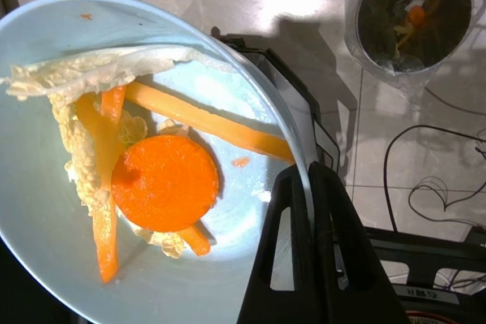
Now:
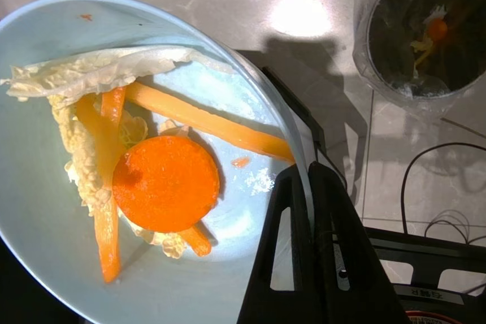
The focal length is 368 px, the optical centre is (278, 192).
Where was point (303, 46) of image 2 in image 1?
[300, 30]
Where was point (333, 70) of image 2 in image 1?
[326, 51]
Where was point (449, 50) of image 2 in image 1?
[426, 33]
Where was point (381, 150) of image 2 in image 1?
[369, 123]
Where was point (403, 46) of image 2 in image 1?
[387, 29]
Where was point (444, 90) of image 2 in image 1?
[420, 66]
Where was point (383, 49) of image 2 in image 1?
[370, 32]
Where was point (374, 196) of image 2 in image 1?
[364, 165]
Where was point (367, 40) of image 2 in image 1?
[356, 24]
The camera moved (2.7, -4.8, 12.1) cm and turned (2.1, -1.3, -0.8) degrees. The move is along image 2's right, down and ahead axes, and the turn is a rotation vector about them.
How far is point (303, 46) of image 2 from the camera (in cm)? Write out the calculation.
Same point in image 1: (300, 30)
Lens distortion: small
With the camera's turn undone = (300, 30) rotated by (-2.1, 1.3, 0.8) degrees = (310, 46)
Shift in x = 310 − 303 = 7 px, too small to triangulate
Depth by eye ≈ 87.6 cm
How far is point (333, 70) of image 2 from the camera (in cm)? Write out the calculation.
Same point in image 1: (326, 51)
Lens distortion: small
With the camera's turn undone = (326, 51) rotated by (-2.1, 1.3, 0.8) degrees = (336, 67)
Shift in x = 336 − 333 = 3 px, too small to triangulate
Depth by eye ≈ 88.7 cm
